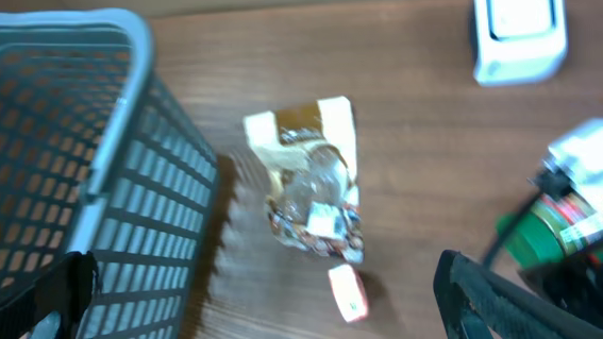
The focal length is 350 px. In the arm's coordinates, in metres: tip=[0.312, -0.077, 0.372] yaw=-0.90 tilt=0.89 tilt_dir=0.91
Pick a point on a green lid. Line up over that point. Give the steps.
Green lid: at (533, 247)
Going straight down, the gripper lands at: (341, 289)
Error right in the picture ~ 0.193 m
Error up in the picture ~ 0.040 m
Picture right, in the arm's axes = (cos(yaw), sin(yaw)) = (cos(-0.90), sin(-0.90)) = (0.622, -0.783)
Picture up, in the arm's axes = (-sin(yaw), cos(yaw)) = (0.783, 0.622)
Move = error right * picture right + error up * picture up = 0.193 * (0.622, -0.783) + 0.040 * (0.783, 0.622) = (0.151, -0.126) m
Goal = tip + move = (0.312, -0.077) + (0.151, -0.126) = (0.463, -0.203) m
Length of the move = sqrt(0.151**2 + (-0.126)**2) = 0.197 m
Already lined up (within 0.02 m)? 0.197 >= 0.02, so no
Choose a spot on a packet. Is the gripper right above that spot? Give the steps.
Packet: at (301, 140)
Going straight down, the gripper lands at: (341, 289)
Error right in the picture ~ -0.044 m
Error up in the picture ~ 0.194 m
Picture right, in the arm's axes = (cos(yaw), sin(yaw)) = (cos(-0.90), sin(-0.90)) = (0.622, -0.783)
Picture up, in the arm's axes = (-sin(yaw), cos(yaw)) = (0.783, 0.622)
Move = error right * picture right + error up * picture up = -0.044 * (0.622, -0.783) + 0.194 * (0.783, 0.622) = (0.125, 0.155) m
Goal = tip + move = (0.312, -0.077) + (0.125, 0.155) = (0.437, 0.078) m
Length of the move = sqrt(0.125**2 + 0.155**2) = 0.199 m
Lined up (within 0.02 m)? 0.199 >= 0.02, so no
